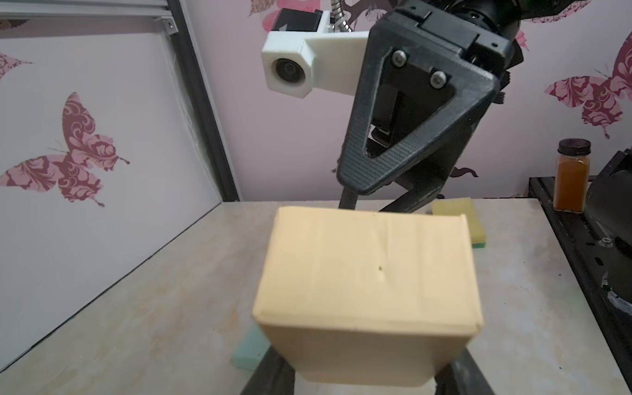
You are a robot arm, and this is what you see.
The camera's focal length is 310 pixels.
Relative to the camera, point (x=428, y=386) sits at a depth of 30.4 centimetres.
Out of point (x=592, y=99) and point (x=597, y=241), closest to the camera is point (x=597, y=241).
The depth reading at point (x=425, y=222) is 7.4 centimetres.
